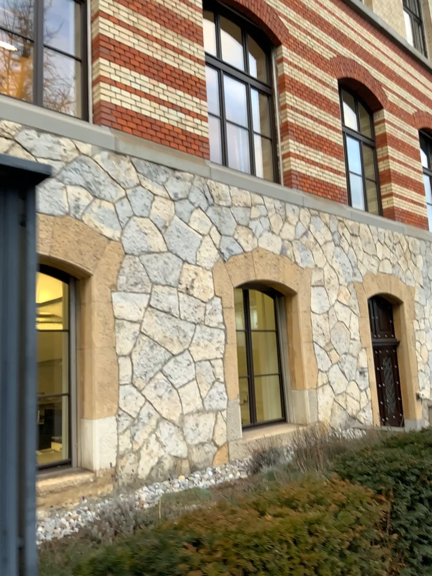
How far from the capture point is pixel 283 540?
5.14ft

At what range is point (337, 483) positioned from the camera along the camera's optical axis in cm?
206

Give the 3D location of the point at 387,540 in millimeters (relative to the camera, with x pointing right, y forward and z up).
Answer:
(712, 1984, -1069)

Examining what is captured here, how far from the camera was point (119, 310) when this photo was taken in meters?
4.79

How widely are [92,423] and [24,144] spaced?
2.68 m

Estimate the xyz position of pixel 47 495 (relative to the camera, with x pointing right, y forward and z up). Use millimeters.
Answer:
(-1468, 4191, -1865)

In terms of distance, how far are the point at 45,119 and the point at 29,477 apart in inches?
160

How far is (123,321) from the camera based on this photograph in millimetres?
4816

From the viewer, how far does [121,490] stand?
448cm

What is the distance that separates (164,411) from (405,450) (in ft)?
9.78

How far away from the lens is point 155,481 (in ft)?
15.1

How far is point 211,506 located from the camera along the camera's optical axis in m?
1.79

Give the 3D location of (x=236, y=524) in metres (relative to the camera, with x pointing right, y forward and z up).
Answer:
(0.07, 1.58, -0.80)

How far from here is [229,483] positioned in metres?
2.83

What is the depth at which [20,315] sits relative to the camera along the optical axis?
1.33 m

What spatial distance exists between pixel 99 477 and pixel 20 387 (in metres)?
3.52

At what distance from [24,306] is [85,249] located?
3.42 m
